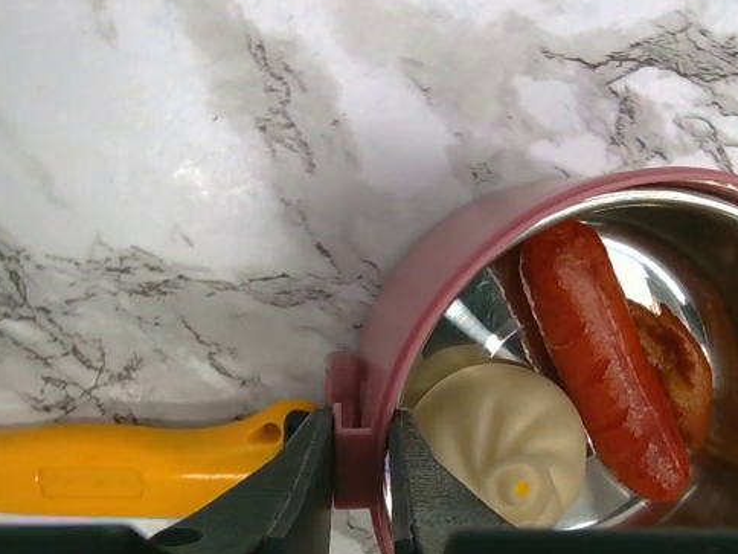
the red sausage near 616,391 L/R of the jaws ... right
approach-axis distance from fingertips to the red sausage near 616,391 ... 2.2 cm
